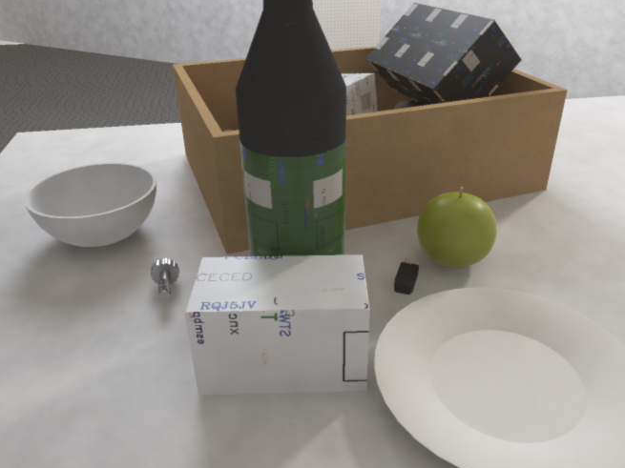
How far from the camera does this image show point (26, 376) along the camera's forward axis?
0.415 metres

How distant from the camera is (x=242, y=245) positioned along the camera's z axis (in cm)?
54.9

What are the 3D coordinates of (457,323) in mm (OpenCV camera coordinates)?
(114, 71, 442)

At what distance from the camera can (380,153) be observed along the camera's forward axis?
1.806 feet

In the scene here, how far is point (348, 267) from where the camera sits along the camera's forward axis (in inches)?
15.59

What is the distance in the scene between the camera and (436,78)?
601 millimetres

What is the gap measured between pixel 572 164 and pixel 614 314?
310 millimetres

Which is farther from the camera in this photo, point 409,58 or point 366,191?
point 409,58

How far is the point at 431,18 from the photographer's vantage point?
2.212ft

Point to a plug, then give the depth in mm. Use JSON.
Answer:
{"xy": [406, 275], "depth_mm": 491}

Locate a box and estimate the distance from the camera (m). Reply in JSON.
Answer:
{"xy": [444, 55], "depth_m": 0.614}

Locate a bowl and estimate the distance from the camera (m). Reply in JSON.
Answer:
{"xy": [93, 198], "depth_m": 0.613}

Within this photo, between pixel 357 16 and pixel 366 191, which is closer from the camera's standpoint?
pixel 366 191

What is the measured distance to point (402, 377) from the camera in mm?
388

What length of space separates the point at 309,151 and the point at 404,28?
414 millimetres

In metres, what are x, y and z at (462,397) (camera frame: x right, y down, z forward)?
(0.102, 0.112, 0.382)

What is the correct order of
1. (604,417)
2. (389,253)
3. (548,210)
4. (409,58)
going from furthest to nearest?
(409,58)
(548,210)
(389,253)
(604,417)

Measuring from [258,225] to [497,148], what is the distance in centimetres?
31.4

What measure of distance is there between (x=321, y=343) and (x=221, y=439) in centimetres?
8.7

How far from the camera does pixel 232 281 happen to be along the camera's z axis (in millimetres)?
384
